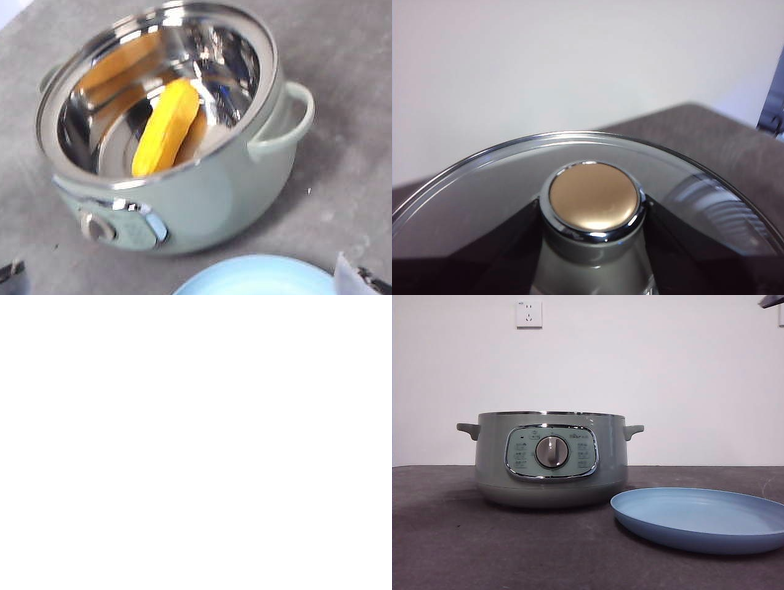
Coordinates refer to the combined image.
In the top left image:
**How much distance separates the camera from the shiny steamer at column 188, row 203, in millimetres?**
366

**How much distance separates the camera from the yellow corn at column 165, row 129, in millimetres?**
447

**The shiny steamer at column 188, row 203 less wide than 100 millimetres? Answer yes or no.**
no

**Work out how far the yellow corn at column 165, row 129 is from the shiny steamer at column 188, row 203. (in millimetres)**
110

